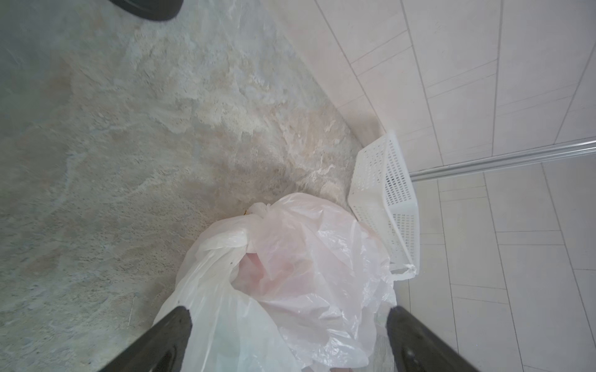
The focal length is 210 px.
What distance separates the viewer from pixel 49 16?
0.529 ft

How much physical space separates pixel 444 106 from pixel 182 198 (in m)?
0.65

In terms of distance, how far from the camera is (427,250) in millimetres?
753

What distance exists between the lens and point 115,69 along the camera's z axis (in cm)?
18.9

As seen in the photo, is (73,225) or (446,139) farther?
(446,139)

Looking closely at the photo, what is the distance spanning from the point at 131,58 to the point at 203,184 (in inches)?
5.11

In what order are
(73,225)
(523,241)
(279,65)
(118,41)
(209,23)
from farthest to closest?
(523,241), (279,65), (209,23), (118,41), (73,225)

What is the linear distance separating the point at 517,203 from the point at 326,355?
831 millimetres

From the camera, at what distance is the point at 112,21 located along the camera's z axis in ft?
0.63

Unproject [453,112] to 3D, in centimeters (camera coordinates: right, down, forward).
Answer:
(43.8, -20.3, 56.1)

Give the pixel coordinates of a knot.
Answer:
[258,215]

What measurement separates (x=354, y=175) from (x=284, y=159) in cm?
27.2

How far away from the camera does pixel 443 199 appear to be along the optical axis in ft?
2.53

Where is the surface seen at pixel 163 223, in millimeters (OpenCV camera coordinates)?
(-125, 28, 204)

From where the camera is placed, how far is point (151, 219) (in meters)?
0.20

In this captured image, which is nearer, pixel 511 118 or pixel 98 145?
pixel 98 145

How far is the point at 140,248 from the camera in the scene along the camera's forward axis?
188 millimetres

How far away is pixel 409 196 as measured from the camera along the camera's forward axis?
0.72 meters
